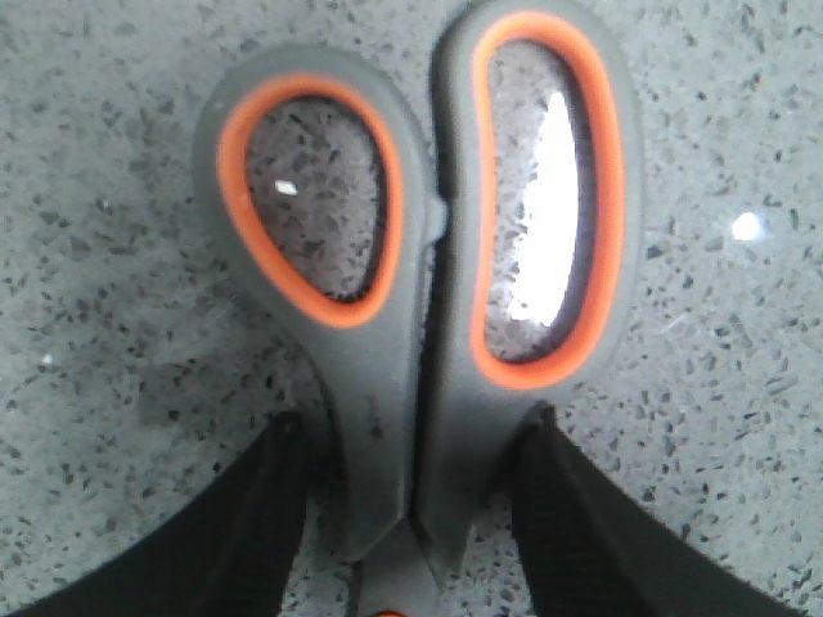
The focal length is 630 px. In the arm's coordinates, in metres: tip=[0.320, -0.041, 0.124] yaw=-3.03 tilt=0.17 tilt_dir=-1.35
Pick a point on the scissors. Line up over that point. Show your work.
Scissors: at (427, 436)
Where the gripper would land: (410, 461)
Error right in the image ≈ 0.004 m
Error up in the image ≈ 0.005 m
Image right, in the arm's axes = (cos(yaw), sin(yaw)) = (cos(-3.03), sin(-3.03)) = (-0.994, -0.111)
Image up, in the arm's axes = (-sin(yaw), cos(yaw)) = (0.111, -0.994)
Move = error right * image right + error up * image up = 0.004 * (-0.994, -0.111) + 0.005 * (0.111, -0.994) = (-0.003, -0.005) m
Goal = tip + move = (0.320, -0.041) + (-0.003, -0.005) = (0.317, -0.046) m
Distance to move = sqrt((-0.003)^2 + (-0.005)^2) = 0.006 m
Lined up before moving (within 0.02 m)? 0.006 < 0.02, so yes
